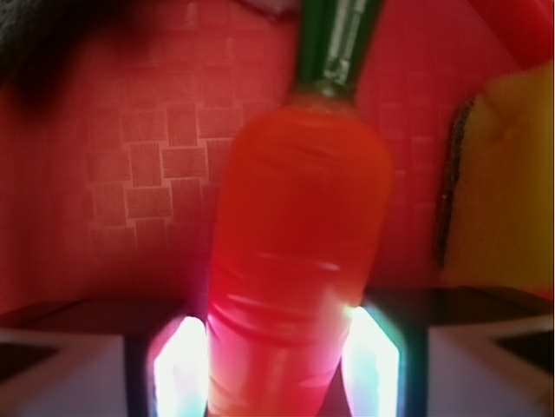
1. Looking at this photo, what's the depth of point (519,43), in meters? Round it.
0.07 meters
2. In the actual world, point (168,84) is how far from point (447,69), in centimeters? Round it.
7 centimeters
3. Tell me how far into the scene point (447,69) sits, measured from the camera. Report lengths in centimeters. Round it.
7 centimeters
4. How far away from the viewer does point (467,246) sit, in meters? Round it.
0.07 meters
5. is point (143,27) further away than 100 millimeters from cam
no
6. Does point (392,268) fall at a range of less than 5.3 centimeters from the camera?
no
